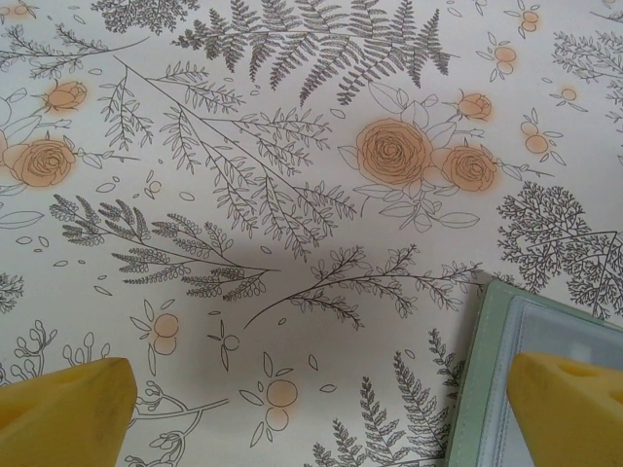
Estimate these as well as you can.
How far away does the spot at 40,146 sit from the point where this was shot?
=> Around 18.9 cm.
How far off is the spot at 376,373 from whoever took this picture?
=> Its depth is about 16.4 cm.
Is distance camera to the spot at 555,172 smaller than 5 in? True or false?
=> False.
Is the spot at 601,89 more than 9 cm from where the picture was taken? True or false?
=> True.
